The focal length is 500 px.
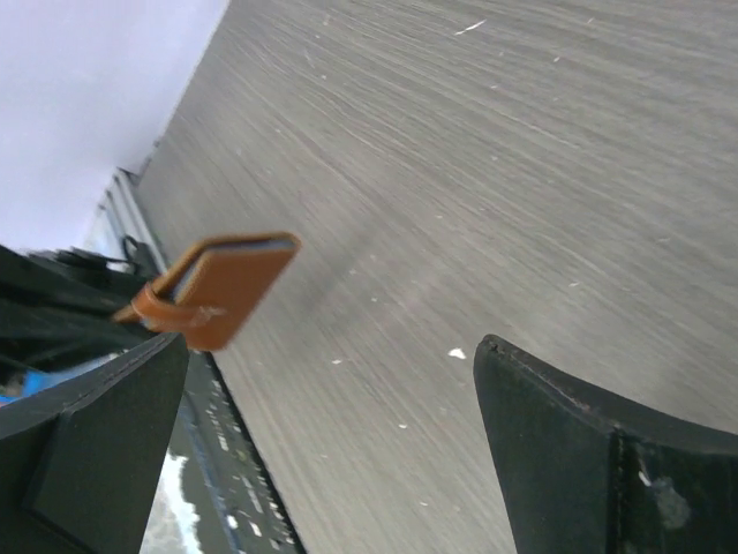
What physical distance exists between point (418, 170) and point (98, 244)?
2.071 feet

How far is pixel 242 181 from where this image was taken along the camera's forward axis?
0.539 meters

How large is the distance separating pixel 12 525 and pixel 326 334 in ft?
1.107

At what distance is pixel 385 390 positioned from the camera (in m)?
0.353

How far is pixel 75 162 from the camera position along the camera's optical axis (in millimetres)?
759

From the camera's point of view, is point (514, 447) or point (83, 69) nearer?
point (514, 447)

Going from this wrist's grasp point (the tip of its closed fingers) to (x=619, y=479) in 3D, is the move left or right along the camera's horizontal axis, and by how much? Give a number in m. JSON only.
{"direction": "right", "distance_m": 0.050}

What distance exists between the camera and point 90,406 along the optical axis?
0.089 meters

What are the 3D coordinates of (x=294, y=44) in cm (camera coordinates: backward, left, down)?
(-53.3, 8.1, -25.0)

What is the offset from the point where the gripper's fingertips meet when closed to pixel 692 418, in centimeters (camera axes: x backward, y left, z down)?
(-8.8, -16.1, 4.5)

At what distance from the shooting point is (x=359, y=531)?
1.116 feet

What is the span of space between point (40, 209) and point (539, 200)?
30.81 inches

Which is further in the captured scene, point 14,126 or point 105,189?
point 105,189

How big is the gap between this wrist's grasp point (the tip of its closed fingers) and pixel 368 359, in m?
0.225

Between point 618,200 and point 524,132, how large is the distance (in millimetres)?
79

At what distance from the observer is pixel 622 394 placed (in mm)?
257

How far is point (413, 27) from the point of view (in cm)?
41.8

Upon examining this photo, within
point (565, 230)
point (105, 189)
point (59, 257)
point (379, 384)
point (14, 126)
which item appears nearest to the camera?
point (565, 230)

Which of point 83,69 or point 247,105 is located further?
point 83,69

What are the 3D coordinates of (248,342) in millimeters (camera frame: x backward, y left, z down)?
(-469, 115, 62)

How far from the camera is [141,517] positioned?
0.112 m

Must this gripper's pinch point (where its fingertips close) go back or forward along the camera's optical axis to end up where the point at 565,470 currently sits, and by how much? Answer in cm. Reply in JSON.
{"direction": "back", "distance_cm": 5.6}

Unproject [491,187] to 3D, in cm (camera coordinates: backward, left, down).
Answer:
(-33.4, -8.0, -5.9)

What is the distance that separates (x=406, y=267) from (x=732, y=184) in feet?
0.627

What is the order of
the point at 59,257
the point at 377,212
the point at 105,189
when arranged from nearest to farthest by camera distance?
the point at 377,212
the point at 59,257
the point at 105,189

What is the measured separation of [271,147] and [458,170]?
9.43 inches

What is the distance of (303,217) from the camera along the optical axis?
17.97 inches
